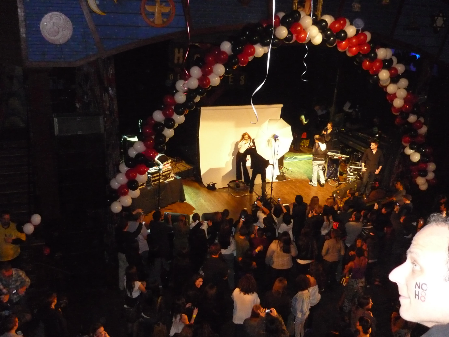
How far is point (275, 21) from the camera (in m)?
6.461
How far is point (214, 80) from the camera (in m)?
6.562
